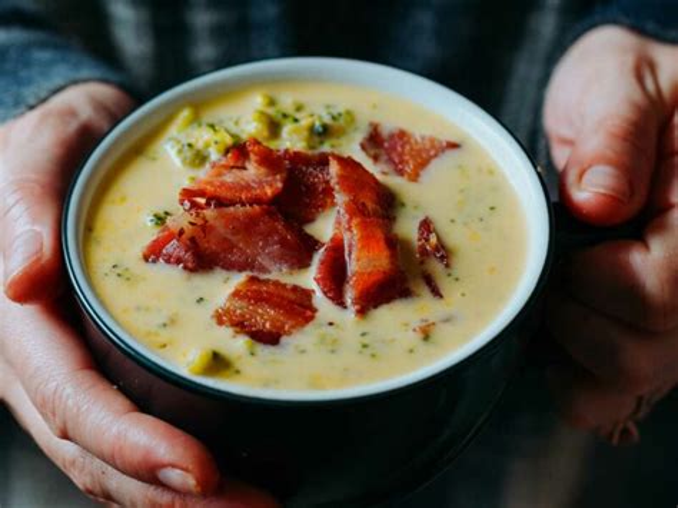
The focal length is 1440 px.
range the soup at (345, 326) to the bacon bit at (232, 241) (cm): 3.8
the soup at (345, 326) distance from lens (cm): 35.0
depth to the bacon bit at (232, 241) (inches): 14.3
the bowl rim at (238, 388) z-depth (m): 0.328
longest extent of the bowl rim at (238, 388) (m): 0.114
